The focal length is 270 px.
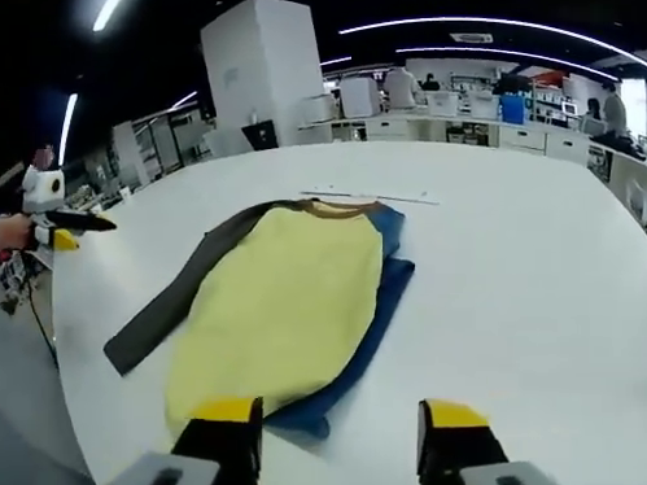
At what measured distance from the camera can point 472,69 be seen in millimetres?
4518

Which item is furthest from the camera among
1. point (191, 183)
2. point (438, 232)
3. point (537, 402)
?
point (191, 183)

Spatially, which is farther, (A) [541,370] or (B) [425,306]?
(B) [425,306]

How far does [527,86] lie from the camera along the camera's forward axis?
363.7 cm

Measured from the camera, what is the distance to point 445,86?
5.028m

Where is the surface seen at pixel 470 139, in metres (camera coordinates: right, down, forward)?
(2.492, -1.862, 4.027)

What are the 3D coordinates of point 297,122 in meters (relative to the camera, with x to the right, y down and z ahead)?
(-0.305, -1.390, 2.935)

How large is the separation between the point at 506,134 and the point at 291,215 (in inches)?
81.08

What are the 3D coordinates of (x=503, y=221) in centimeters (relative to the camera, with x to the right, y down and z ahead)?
(27.0, -3.9, 34.8)

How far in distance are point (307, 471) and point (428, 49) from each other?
6880 millimetres

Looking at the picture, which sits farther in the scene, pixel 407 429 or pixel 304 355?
pixel 304 355

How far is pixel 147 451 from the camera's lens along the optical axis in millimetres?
136

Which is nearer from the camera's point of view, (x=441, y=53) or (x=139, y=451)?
(x=139, y=451)

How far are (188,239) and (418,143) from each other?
2.772ft

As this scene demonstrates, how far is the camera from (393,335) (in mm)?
213

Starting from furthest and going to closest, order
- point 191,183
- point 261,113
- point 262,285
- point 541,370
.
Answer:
point 261,113 → point 191,183 → point 262,285 → point 541,370

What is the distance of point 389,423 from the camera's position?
14.6cm

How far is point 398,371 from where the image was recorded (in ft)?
0.593

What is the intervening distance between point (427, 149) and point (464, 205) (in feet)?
1.623

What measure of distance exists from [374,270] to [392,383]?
0.133 m

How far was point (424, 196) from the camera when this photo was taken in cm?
46.8

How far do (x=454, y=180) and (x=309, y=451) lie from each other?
0.552 m

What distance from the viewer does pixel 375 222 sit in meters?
0.391
